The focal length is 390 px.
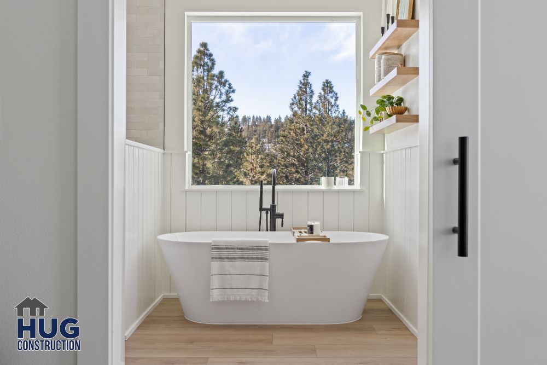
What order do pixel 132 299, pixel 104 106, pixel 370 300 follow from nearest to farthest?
1. pixel 104 106
2. pixel 132 299
3. pixel 370 300

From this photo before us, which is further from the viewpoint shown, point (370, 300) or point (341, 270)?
point (370, 300)

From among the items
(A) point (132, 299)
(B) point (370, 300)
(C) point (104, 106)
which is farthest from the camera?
(B) point (370, 300)

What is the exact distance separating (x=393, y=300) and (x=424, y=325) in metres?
1.99

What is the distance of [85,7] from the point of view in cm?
133

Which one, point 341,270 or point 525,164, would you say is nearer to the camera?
point 525,164

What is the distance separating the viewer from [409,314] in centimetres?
287

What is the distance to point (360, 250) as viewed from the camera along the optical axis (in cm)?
281

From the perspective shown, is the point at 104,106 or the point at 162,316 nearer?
the point at 104,106

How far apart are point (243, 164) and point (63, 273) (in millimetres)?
2573

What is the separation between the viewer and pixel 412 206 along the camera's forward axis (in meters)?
2.87

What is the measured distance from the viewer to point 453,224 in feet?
4.53

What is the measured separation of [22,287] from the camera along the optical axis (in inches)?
54.0

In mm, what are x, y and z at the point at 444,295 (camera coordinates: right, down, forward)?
(597, 394, 1373)

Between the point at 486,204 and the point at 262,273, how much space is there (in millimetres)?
1713

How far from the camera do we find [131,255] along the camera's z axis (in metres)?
2.77

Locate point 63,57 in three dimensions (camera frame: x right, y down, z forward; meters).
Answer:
(-0.72, -0.43, 1.35)

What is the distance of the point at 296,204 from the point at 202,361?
1759 millimetres

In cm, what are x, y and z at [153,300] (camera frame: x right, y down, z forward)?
(-102, 101, 336)

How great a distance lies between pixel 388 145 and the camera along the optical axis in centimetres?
355

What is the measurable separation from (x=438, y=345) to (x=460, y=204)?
500mm

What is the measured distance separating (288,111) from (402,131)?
120 cm

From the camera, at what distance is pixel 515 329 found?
140 cm
